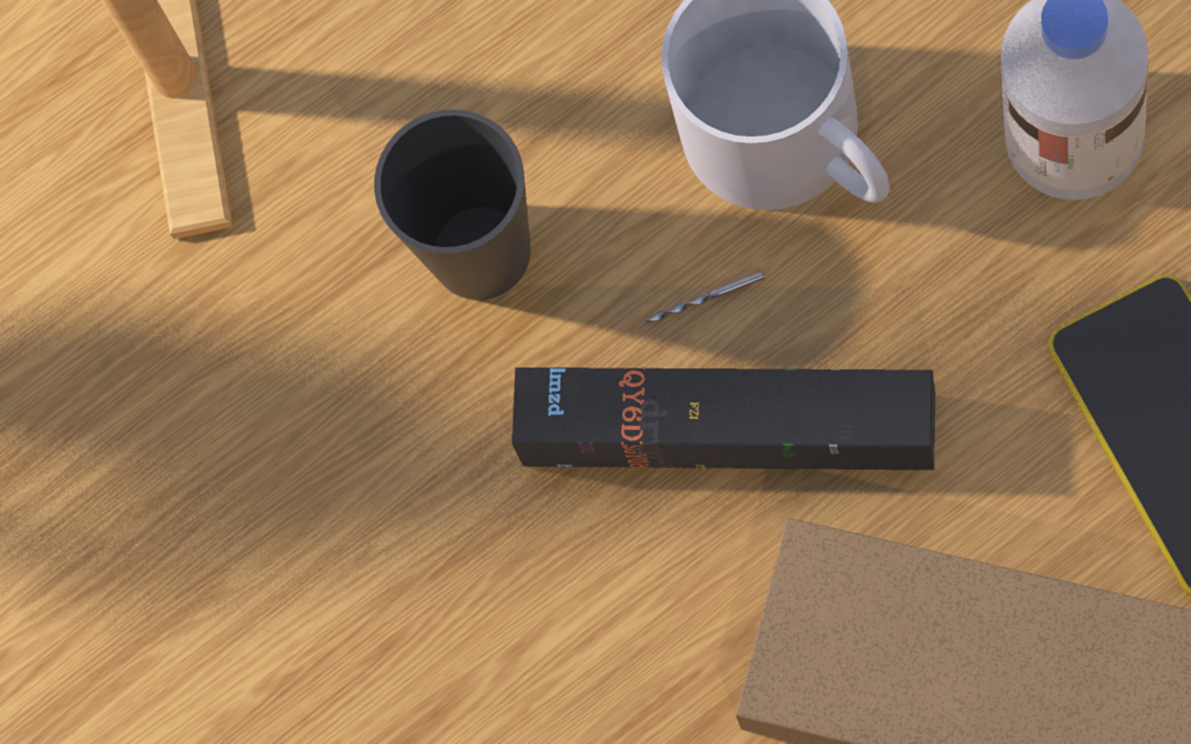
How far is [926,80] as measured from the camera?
204.9cm

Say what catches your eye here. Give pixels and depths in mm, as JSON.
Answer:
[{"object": "bottle", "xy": [1075, 95], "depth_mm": 1909}, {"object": "cup", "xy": [458, 201], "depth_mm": 2042}]

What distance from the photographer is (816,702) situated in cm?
193.4

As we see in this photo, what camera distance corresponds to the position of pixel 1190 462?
1.973 meters

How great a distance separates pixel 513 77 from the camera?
6.803ft

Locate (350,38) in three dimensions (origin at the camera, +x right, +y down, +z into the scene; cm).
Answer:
(-12.2, -16.6, 208.9)

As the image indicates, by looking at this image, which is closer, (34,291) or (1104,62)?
(1104,62)

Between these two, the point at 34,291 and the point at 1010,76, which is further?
the point at 34,291

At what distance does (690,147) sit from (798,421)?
0.476ft

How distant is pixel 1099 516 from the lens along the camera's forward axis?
1979mm

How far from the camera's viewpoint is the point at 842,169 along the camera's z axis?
6.600ft

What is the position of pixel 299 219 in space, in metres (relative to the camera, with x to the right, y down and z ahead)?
(-0.146, -0.075, 2.065)

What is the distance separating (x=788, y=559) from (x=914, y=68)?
0.865 feet

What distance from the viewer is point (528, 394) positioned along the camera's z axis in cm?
198.1

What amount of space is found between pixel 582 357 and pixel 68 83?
0.984 feet

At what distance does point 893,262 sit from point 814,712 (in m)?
0.233

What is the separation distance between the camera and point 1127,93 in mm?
1917

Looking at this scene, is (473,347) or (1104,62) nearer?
(1104,62)
